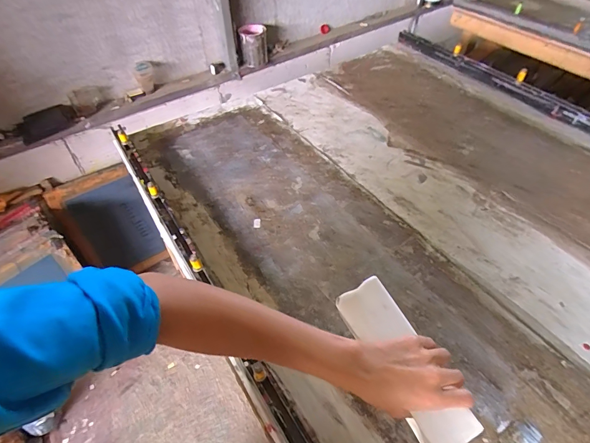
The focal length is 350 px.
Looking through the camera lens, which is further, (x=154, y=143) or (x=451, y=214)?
(x=154, y=143)

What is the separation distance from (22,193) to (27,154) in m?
0.135

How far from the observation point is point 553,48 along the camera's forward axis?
1.246 metres

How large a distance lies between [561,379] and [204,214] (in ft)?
2.109

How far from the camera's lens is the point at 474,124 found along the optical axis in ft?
2.934

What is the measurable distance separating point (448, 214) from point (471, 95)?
47.8 centimetres

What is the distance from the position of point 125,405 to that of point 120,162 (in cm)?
86.1

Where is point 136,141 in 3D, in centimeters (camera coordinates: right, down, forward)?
(-39.2, -19.8, 87.2)

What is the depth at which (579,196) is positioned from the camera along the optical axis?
72.3 centimetres

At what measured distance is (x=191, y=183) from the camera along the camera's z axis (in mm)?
773

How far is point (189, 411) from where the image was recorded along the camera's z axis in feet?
3.898

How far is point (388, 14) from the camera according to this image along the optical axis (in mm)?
1858

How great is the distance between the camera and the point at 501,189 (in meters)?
0.751

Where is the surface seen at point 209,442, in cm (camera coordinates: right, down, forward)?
(-27.5, 70.8, 113.2)

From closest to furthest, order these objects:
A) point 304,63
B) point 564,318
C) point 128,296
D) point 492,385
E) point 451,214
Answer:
1. point 128,296
2. point 492,385
3. point 564,318
4. point 451,214
5. point 304,63

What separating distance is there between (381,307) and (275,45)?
1479mm

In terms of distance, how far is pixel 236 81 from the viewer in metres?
1.480

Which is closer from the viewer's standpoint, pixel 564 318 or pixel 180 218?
pixel 564 318

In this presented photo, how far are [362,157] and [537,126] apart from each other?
462 mm

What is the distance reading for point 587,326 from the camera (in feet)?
1.783

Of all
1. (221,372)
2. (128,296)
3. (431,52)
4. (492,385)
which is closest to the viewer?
(128,296)

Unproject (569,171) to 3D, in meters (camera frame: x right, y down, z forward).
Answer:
(0.593, -0.109, 0.765)

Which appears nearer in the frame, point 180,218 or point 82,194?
point 180,218
